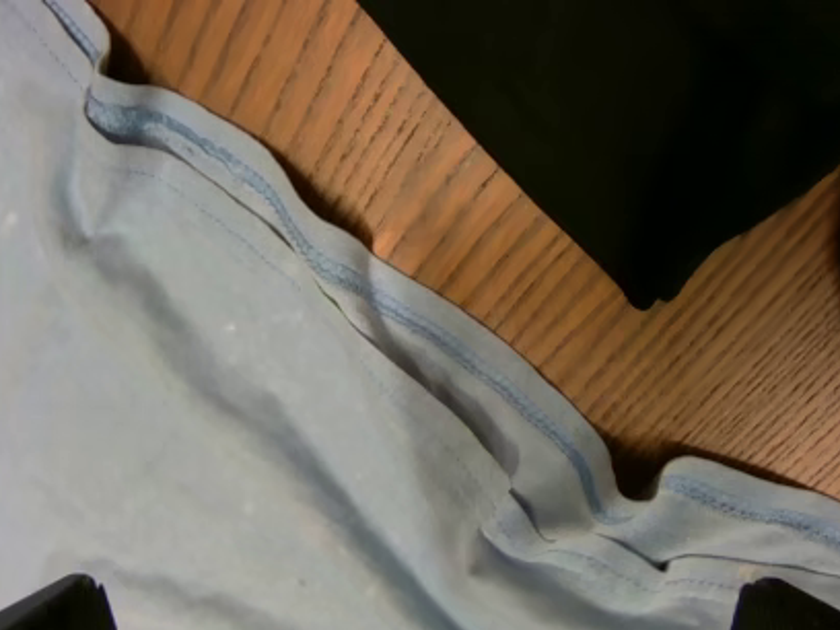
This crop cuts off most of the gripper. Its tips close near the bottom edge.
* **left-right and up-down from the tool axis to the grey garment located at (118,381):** 11.0 centimeters left, 3.3 centimeters down.
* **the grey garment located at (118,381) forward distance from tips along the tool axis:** 14.4 centimeters.
